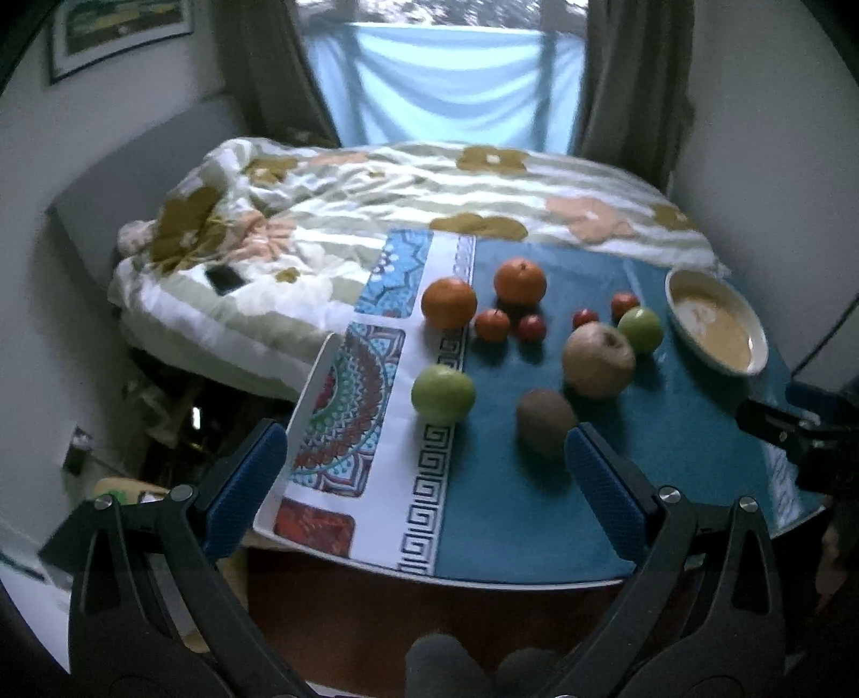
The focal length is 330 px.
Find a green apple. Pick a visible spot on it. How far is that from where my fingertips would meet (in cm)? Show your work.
Where the fingertips would meet: at (427, 415), depth ≈ 13.1 cm
Green apple: at (443, 391), depth ≈ 26.3 cm
Forward = object depth − fingertip depth = 26.3 − 13.1 = 13.2 cm
Right of the fingertips ≈ 1.2 cm
Down from the fingertips ≈ 1.5 cm
Distance = √(forward² + right² + down²) = √(13.2² + 1.2² + 1.5²) = 13.3 cm
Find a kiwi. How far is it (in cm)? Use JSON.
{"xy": [544, 413], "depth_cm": 25.6}
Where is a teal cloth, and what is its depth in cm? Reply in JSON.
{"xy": [520, 522], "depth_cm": 22.6}
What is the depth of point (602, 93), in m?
1.02
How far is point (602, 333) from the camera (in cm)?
27.7
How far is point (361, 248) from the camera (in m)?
0.79
